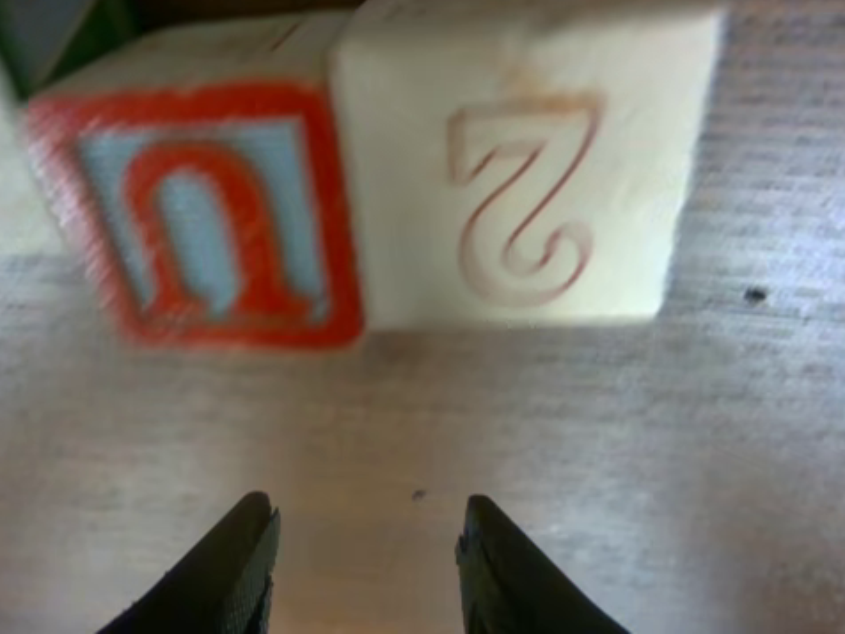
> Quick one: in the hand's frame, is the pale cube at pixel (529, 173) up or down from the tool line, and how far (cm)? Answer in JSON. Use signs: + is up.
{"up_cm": 6}
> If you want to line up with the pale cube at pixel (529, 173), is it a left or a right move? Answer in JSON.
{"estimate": "right"}
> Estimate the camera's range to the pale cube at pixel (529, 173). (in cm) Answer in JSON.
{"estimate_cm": 5}
